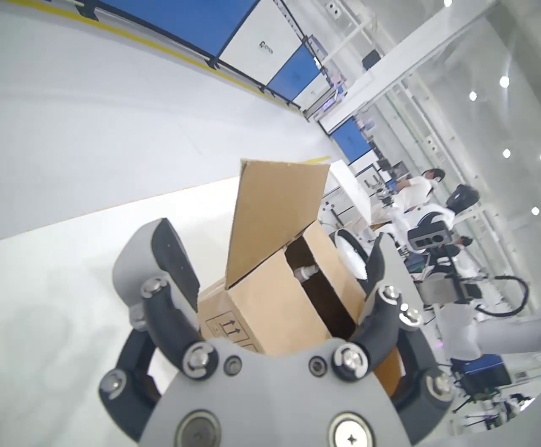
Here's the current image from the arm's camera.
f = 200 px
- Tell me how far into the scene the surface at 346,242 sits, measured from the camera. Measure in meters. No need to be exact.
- Estimated at 2.13 m.
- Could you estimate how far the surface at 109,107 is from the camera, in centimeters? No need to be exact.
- The surface at 109,107 sits about 111 cm away.
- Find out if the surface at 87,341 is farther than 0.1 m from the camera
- yes
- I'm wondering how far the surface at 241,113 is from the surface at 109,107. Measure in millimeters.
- Around 1669 mm.
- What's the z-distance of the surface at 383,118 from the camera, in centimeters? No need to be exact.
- It's roughly 553 cm from the lens.
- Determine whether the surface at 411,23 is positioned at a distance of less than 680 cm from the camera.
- yes
